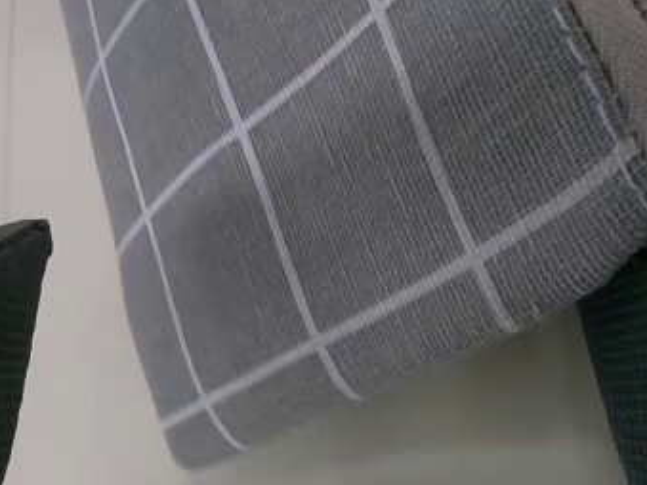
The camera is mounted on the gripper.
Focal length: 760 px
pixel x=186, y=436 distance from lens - 137 mm
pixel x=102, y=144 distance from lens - 156 mm
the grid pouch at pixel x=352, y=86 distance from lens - 102 mm
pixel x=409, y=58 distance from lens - 95 mm
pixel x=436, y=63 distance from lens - 92 mm
